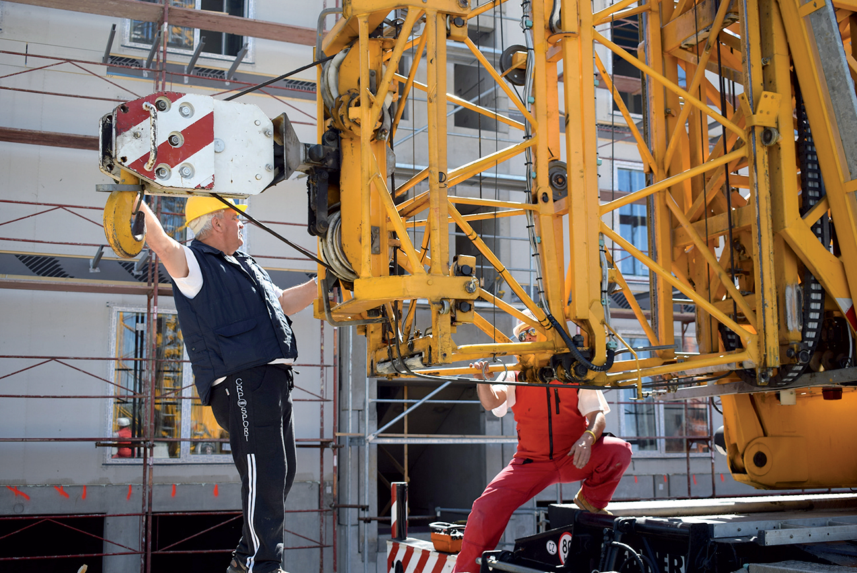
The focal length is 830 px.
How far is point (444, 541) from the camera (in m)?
6.344
